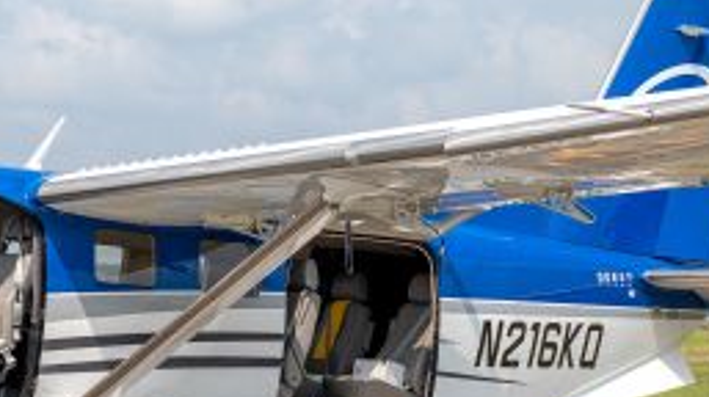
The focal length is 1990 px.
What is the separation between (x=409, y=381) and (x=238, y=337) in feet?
5.60

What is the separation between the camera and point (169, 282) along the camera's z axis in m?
14.0

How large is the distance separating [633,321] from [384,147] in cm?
590

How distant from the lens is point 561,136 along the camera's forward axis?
11.5m

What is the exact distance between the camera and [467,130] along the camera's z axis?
38.8ft

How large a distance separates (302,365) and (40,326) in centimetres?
250

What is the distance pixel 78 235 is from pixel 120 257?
40 centimetres

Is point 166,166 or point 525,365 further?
point 525,365

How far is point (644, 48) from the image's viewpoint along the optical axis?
17.6 m

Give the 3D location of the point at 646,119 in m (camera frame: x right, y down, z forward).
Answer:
(1.61, -0.43, 11.20)

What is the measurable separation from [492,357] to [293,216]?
358cm

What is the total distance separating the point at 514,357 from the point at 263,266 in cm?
378

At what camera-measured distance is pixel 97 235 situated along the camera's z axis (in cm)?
1361

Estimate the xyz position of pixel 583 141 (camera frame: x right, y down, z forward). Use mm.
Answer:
(1338, -328, 11830)

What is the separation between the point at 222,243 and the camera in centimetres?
1435

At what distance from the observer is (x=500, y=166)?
12.5 metres

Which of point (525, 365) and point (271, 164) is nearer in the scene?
point (271, 164)

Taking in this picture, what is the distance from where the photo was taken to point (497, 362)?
16.1m

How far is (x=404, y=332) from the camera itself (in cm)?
1543

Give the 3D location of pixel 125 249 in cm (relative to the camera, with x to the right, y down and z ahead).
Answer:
(-159, 35, 1379)
